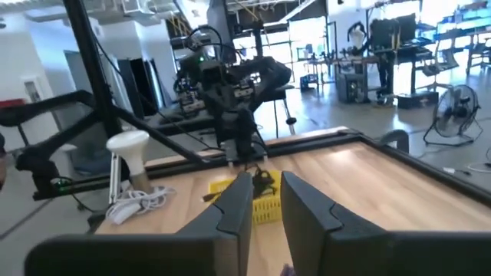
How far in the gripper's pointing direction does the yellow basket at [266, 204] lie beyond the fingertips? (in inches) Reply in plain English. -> Depth-wise, along the approach, the yellow basket at [266, 204] lies in front of the fingers by 11.1 in.
